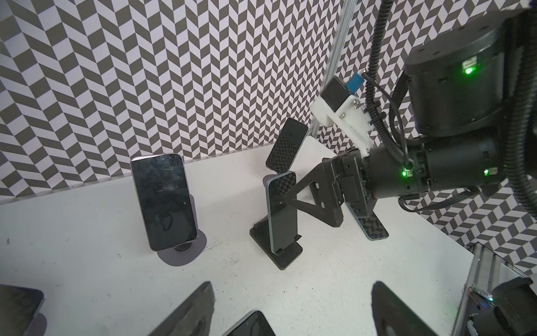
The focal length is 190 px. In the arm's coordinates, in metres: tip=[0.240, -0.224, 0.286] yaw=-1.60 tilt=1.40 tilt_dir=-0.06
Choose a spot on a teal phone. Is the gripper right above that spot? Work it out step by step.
Teal phone: at (283, 212)
Spot straight below the gripper: below the picture
Error right in the picture ≈ 0.027 m
Error up in the picture ≈ 0.215 m
Picture right, in the arm's axes = (cos(yaw), sin(yaw)) = (cos(-1.60), sin(-1.60)) = (-0.029, -1.000)
Picture up, in the arm's axes = (-sin(yaw), cos(yaw)) = (1.000, -0.029)
Move = error right × picture right + error up × picture up = 0.027 × (-0.029, -1.000) + 0.215 × (1.000, -0.029) = (0.214, -0.033) m
New position = tip + move = (0.240, -0.224) + (0.214, -0.033) = (0.454, -0.257) m
Length of the move = √(0.214² + (-0.033)²) = 0.217 m
Lined up (within 0.02 m)? 0.217 ≥ 0.02, so no
